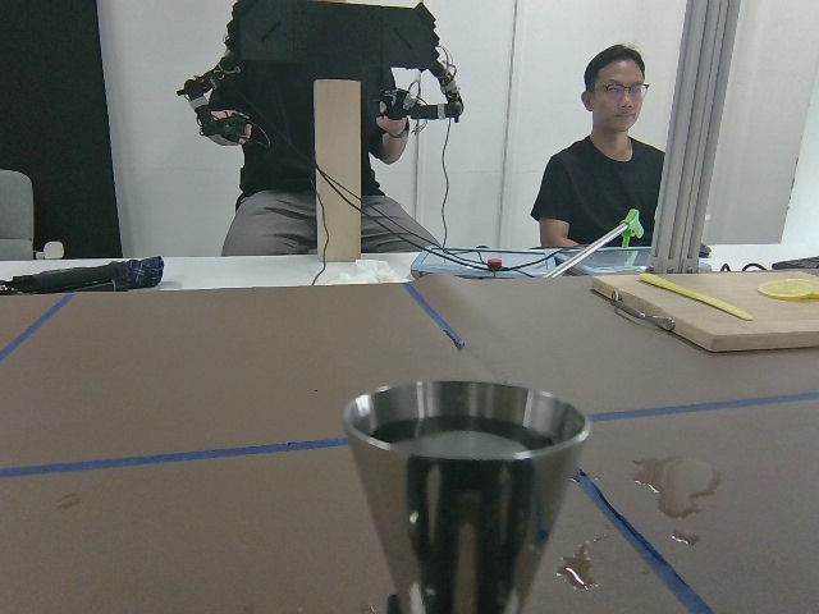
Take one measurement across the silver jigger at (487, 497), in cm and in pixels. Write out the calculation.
Physical size ~ 5.3 cm
Endpoints: (367, 497), (562, 497)
Size in the image = 562 - 367 = 195 px
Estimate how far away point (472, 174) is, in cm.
276.2
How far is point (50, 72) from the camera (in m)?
2.104
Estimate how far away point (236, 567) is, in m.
0.279
